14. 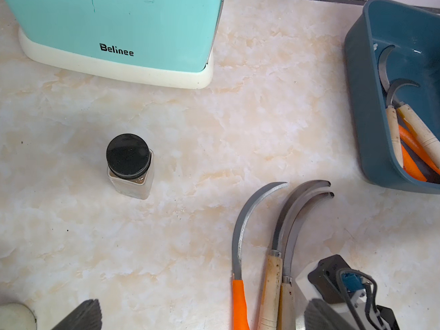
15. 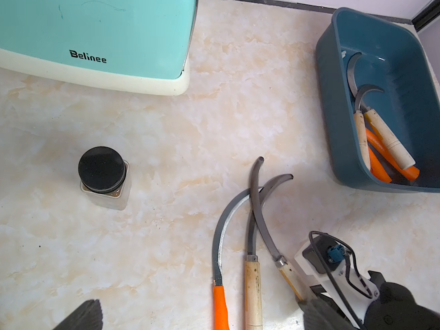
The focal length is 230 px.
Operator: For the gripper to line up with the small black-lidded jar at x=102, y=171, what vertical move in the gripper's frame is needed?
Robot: up: 0.3 centimeters
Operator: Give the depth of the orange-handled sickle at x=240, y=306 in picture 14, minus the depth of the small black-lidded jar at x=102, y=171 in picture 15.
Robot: 8.2 centimeters
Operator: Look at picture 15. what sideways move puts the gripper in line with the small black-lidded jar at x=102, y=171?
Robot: left: 9.3 centimeters
